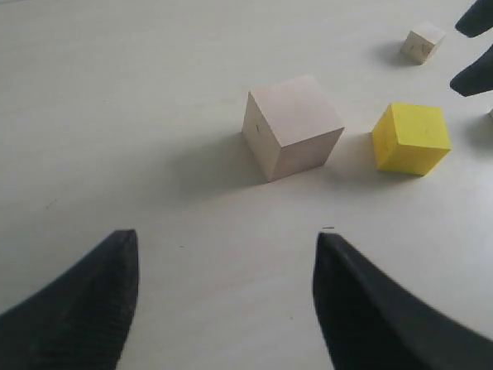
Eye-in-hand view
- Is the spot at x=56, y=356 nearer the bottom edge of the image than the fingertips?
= yes
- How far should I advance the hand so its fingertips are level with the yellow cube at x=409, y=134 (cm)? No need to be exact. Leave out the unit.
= 33
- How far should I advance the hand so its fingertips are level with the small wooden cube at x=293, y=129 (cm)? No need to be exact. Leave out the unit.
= 31
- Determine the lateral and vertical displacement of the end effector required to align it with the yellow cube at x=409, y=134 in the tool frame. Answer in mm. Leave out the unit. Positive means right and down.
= (+202, +69)
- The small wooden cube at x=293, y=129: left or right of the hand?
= right
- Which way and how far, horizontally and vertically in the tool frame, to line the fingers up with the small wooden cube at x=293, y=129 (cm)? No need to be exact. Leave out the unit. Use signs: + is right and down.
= (+7, +5)
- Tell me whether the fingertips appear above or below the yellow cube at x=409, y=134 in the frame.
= below
